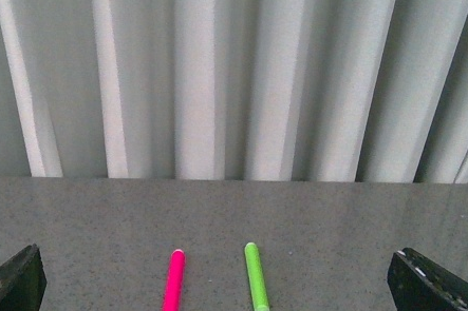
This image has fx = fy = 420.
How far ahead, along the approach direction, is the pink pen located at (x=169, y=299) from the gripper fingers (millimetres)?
222
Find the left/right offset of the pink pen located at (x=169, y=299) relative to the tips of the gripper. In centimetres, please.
1.4 left
